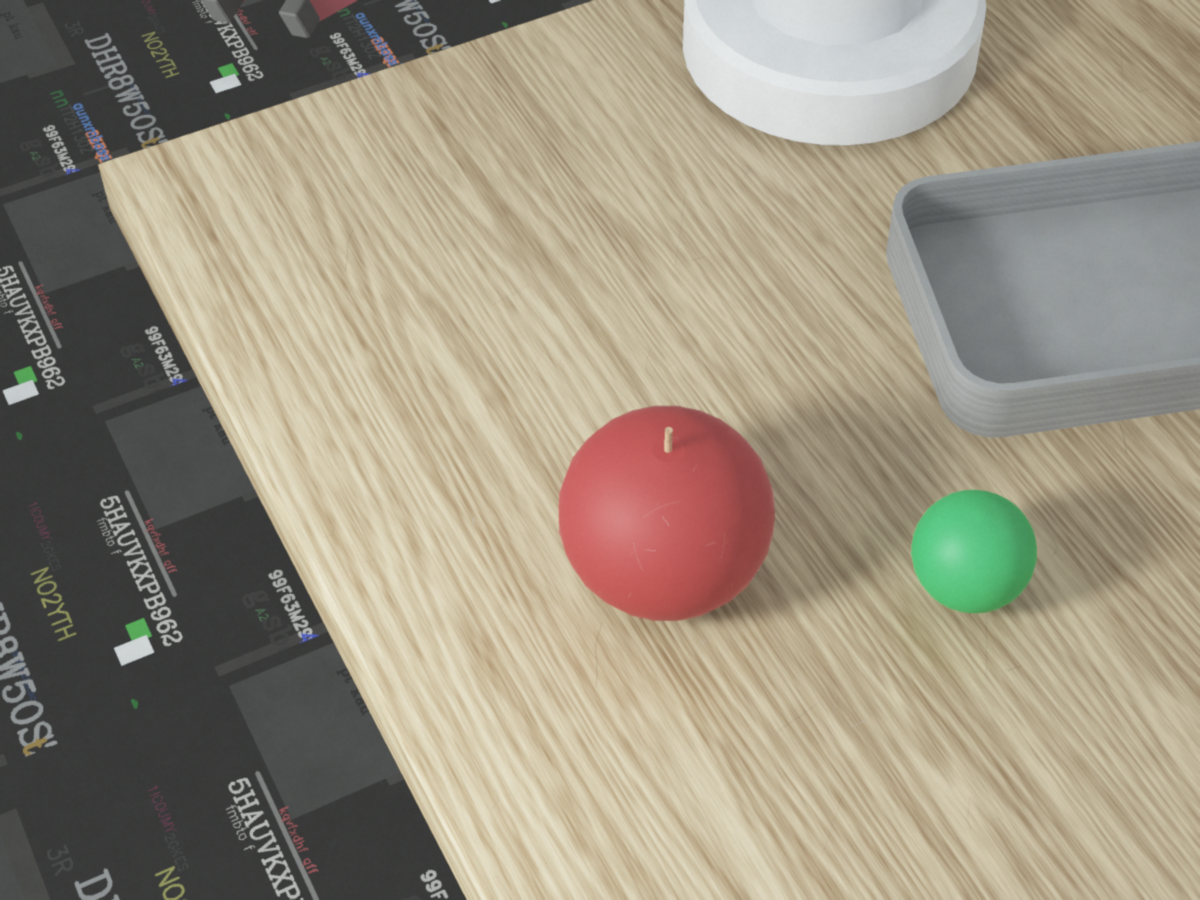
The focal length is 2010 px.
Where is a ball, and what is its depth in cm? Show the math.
Position in the image: (974, 551)
Edge pixels: (918, 579), (1029, 523)
Span in pixels = √((1029 - 918)² + (579 - 523)²) = 124 px
Actual span ≈ 4.2 cm
Depth = focal length × actual span / span in pixels = 2010 × 4.2 / 124 = 68.1 cm
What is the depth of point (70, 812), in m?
1.67
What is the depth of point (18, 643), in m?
1.78
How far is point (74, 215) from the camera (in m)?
2.12
